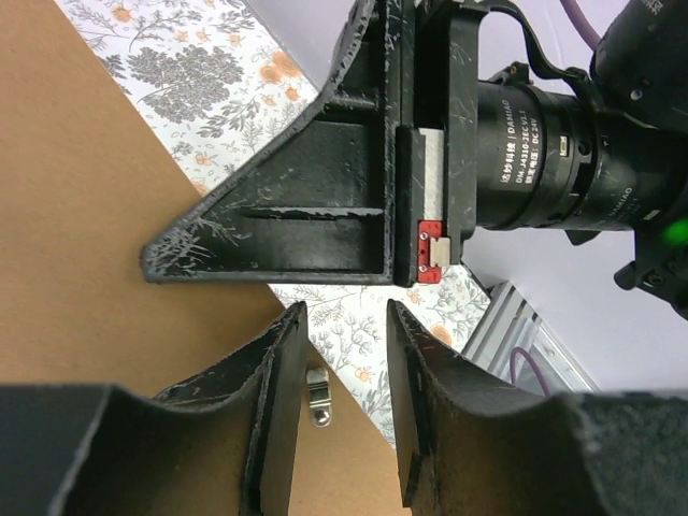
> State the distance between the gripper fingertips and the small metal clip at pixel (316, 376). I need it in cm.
~2.5 cm
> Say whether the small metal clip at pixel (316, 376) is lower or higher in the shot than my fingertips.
lower
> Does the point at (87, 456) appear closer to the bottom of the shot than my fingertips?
yes
